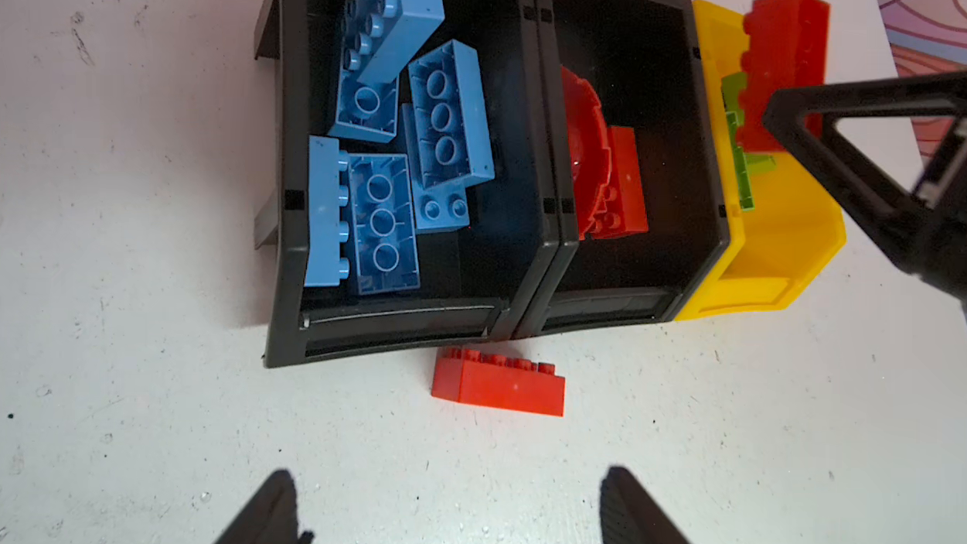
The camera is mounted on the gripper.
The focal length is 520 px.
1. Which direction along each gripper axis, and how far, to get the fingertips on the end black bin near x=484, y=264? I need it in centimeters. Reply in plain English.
Go 1.9 centimetres to the right, 5.8 centimetres down and 16.5 centimetres forward.
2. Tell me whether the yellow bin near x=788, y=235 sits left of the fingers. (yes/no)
No.
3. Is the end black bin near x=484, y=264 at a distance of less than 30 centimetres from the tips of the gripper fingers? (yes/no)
Yes.
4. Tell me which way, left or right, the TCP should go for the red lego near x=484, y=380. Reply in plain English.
Right.
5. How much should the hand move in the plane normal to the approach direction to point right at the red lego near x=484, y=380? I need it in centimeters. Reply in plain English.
The sideways and vertical offset from the gripper's axis to the red lego near x=484, y=380 is 1.9 centimetres to the right and 10.6 centimetres down.
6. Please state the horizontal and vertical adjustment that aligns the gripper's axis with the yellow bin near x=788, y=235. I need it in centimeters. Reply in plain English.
In the gripper frame, pointing the fingers straight at the yellow bin near x=788, y=235 calls for a shift of 24.9 centimetres to the right and 10.0 centimetres down.
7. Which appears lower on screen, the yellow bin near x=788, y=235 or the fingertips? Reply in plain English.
In the camera image, the fingertips appear lower than the yellow bin near x=788, y=235.
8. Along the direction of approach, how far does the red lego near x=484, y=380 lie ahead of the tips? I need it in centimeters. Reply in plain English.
Still 13.7 centimetres.
